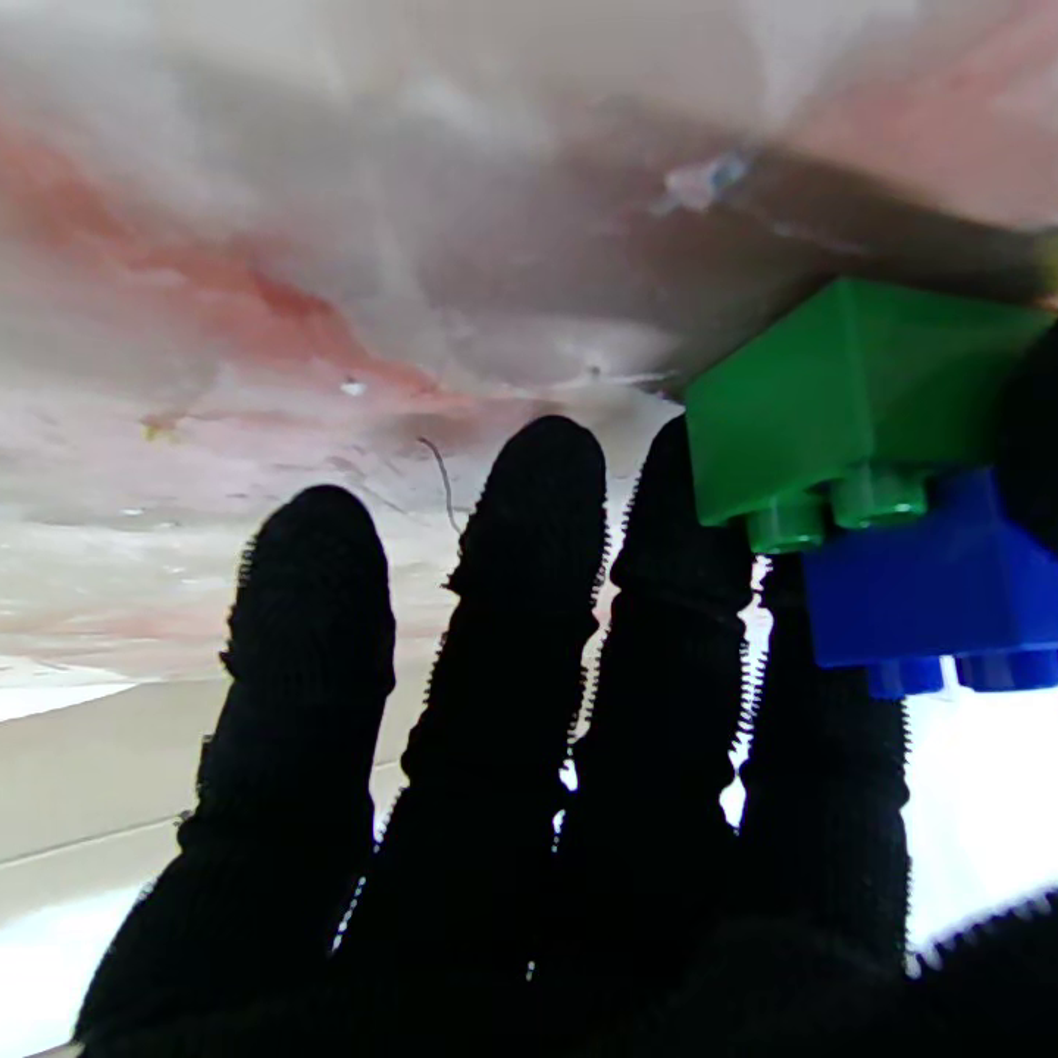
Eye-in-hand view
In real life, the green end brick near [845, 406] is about 4.2cm long.
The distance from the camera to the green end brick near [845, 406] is 8.1cm.
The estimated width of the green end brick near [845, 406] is 2.3cm.
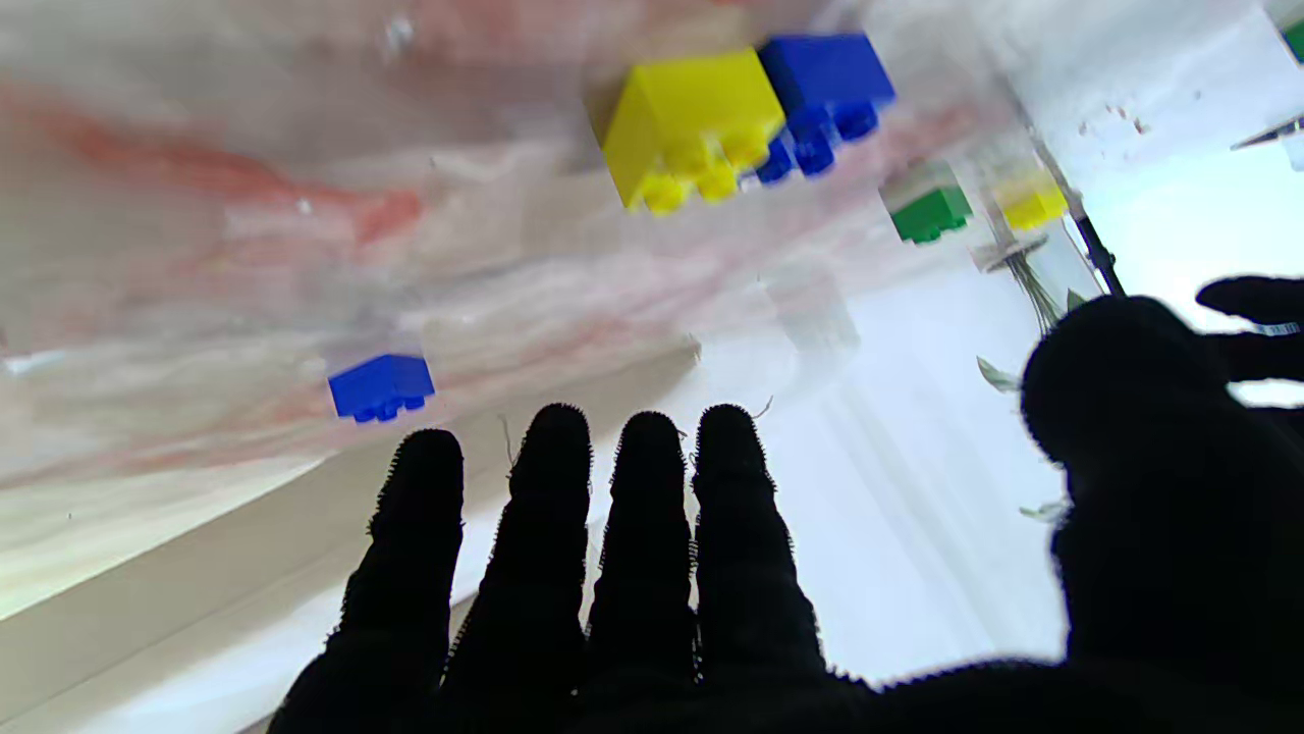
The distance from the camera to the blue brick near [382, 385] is 24.7cm.
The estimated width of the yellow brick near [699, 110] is 4.4cm.
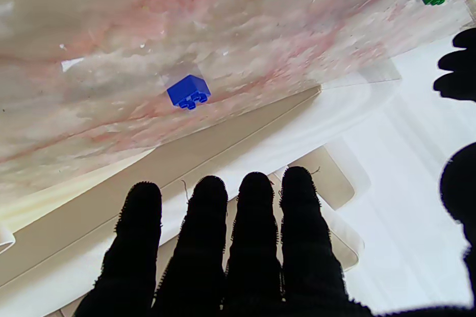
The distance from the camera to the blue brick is 28.1cm.
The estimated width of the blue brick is 2.8cm.
